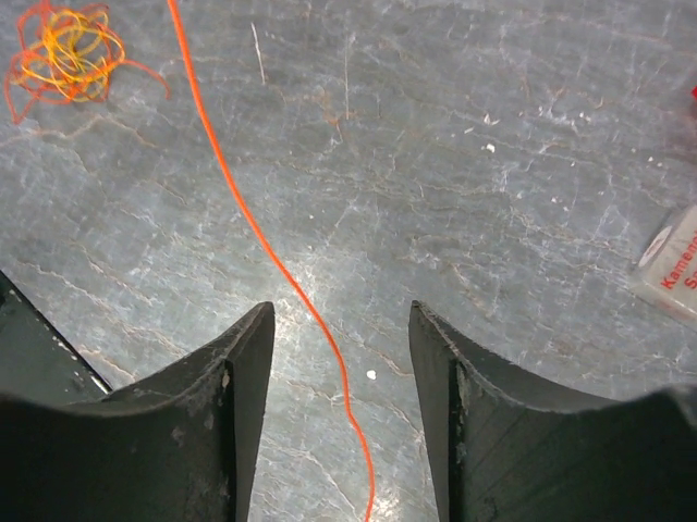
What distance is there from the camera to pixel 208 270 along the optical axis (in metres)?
0.362

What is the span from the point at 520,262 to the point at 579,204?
64 millimetres

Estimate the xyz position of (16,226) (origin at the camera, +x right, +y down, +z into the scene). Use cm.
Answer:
(-31.6, -3.4, 40.4)

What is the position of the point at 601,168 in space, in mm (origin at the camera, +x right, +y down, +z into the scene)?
(196, -72, 324)

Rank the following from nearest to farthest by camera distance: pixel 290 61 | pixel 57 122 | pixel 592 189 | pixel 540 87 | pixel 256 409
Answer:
pixel 256 409, pixel 592 189, pixel 540 87, pixel 290 61, pixel 57 122

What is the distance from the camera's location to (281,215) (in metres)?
0.360

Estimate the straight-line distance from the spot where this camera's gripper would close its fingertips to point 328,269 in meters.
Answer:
0.196

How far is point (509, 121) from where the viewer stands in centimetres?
34.3

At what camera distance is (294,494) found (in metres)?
0.315

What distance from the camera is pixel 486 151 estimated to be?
342 millimetres

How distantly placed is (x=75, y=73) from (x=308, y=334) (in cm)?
35.9

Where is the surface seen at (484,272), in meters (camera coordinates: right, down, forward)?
(0.105, 0.008, 0.323)

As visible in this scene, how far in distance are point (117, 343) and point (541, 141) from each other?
390 millimetres

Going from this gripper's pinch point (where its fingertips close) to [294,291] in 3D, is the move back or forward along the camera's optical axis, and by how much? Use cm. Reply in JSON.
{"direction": "forward", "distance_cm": 19.6}

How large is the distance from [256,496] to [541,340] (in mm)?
242

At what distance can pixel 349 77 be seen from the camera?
37.6 cm

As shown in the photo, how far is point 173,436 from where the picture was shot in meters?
0.061

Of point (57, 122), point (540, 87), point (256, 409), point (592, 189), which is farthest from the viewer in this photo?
point (57, 122)

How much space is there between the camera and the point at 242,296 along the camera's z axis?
352 millimetres

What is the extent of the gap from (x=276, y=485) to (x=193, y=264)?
190 millimetres

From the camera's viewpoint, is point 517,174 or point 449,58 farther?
point 449,58

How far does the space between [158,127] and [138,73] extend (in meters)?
0.067

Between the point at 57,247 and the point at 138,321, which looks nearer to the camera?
the point at 138,321

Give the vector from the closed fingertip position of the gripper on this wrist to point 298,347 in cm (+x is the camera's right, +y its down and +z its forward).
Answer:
(-3.5, 5.0, 18.7)

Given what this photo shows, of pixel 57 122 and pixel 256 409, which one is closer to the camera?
pixel 256 409

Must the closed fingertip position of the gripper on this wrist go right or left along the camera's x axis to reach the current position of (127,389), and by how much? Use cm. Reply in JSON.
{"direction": "left", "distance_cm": 3.9}

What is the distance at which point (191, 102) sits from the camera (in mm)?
398
